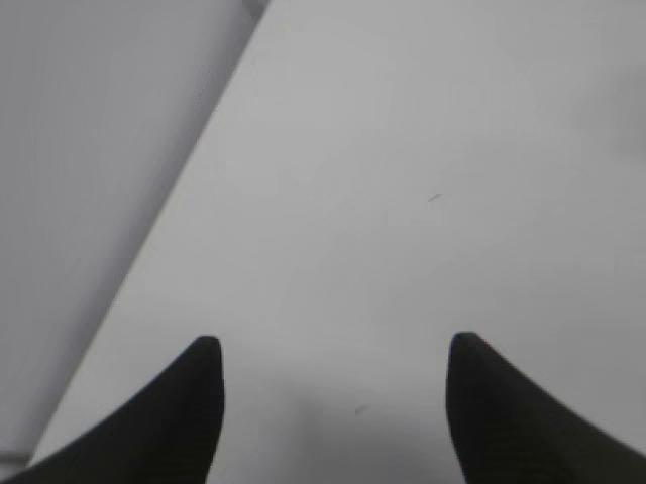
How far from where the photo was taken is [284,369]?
0.272 metres

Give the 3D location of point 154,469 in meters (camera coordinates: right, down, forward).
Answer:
(-0.026, 0.038, 0.077)

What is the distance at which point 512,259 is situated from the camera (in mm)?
239

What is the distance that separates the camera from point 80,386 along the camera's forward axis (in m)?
0.343

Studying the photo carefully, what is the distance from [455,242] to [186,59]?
256 mm

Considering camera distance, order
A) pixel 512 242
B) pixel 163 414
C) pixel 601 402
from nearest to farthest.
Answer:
pixel 163 414 → pixel 601 402 → pixel 512 242

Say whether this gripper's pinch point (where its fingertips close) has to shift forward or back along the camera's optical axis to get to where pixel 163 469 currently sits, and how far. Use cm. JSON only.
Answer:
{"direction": "back", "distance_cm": 3.9}

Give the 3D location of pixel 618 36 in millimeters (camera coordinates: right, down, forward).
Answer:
(157, -101, 267)

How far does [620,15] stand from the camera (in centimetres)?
27.3

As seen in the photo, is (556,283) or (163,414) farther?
(556,283)

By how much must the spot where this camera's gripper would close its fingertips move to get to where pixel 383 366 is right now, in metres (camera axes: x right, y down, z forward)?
(0.027, 0.038, 0.126)

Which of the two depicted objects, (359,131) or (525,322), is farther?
(359,131)

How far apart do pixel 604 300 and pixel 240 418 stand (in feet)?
0.621

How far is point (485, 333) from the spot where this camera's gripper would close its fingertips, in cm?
13.2

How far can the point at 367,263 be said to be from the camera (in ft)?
0.906

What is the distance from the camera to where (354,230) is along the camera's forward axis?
0.291 metres

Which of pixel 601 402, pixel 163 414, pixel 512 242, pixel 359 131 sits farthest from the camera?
pixel 359 131

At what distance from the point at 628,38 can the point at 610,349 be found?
6.56 inches

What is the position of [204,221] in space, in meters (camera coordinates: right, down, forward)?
(-0.086, -0.003, 0.358)

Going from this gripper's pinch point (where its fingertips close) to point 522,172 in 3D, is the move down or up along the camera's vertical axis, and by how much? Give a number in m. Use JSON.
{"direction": "up", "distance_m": 0.059}

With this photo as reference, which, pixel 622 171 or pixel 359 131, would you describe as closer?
pixel 622 171

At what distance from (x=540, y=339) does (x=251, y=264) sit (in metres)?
0.173

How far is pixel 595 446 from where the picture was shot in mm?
75

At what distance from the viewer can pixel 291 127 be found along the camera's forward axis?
1.177ft

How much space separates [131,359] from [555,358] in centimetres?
25.7

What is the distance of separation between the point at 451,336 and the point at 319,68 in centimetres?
22.8

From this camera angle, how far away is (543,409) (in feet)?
0.279
